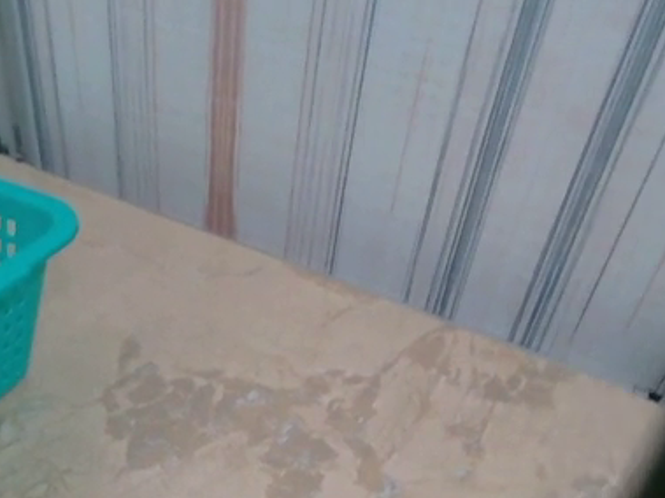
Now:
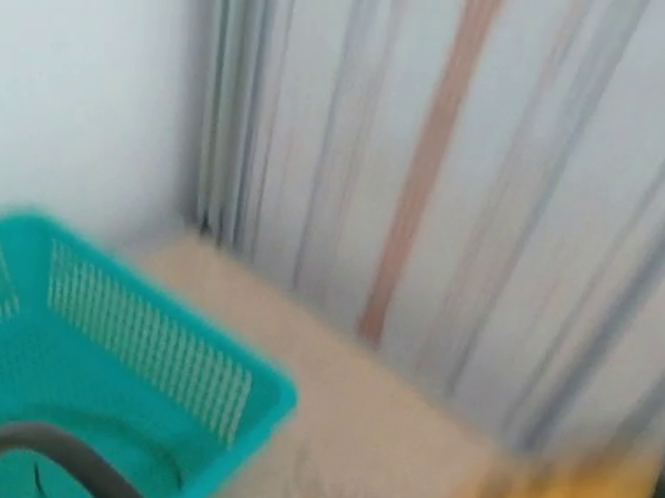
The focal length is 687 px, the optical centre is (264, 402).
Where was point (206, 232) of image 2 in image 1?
[1, 153]
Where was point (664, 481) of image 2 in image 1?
moved
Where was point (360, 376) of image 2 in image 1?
[205, 255]
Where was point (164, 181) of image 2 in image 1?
out of view
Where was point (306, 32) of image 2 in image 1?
out of view
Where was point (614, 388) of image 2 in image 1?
[526, 196]
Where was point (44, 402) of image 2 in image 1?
out of view
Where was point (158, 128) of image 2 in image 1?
out of view
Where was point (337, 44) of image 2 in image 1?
out of view
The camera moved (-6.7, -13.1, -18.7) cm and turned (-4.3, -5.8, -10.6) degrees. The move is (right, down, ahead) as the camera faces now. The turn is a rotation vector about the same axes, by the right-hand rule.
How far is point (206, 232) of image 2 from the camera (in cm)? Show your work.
Same point in image 1: (1, 153)
Lens distortion: small
With the camera's turn undone = (1, 153) rotated by (4.3, 5.8, 10.6) degrees = (125, 63)
Shift in y = 63 − 232 = -169 px
Pixels from centre = 63 − 402 = -339 px
Depth = (focal length × move down − pixels from centre × move ahead) / shift = (687 × (-13.1) − (-339) × (-18.7)) / (-169) = (-8999.7 − 6339.3) / (-169) = -15339 / (-169) = 90.8 cm
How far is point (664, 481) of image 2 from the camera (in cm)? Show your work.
Same point in image 1: it moved, so can't triangulate
Depth ≈ 15.5 cm
